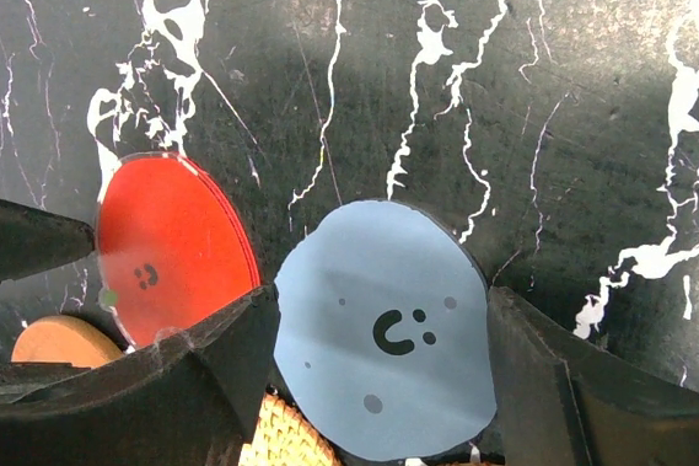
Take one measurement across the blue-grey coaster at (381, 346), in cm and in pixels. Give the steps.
Actual size: about 8.7 cm
Edge pixels: (370, 200), (392, 459)
Apparent size = sqrt((392 - 370)^2 + (459 - 200)^2) = 260 px
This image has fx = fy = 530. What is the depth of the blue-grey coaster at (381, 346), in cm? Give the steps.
Depth = focal length * actual size / apparent size = 530 * 8.7 / 260 = 17.7 cm
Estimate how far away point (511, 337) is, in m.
0.116
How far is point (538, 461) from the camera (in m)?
0.094
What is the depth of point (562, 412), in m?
0.080
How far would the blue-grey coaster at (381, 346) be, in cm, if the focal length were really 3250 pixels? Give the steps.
Depth = focal length * actual size / apparent size = 3250 * 8.7 / 260 = 108.7 cm
